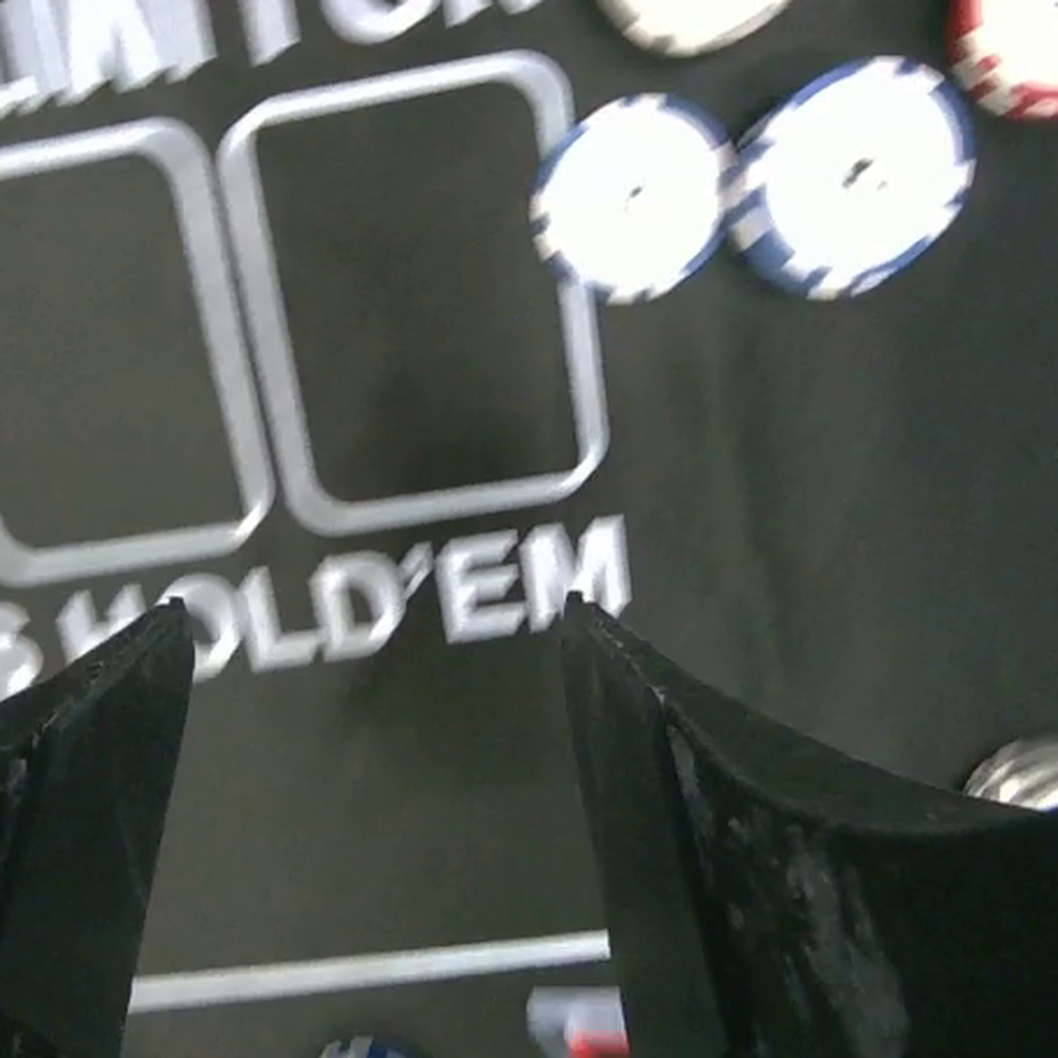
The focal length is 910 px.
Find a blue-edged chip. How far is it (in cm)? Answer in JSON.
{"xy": [852, 177], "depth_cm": 17.5}
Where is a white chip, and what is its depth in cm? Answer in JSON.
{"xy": [680, 1], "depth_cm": 17.1}
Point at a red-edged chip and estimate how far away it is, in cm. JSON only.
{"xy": [1047, 15], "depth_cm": 17.4}
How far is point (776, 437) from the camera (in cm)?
20.6
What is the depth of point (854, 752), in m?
0.224
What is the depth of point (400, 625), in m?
0.222
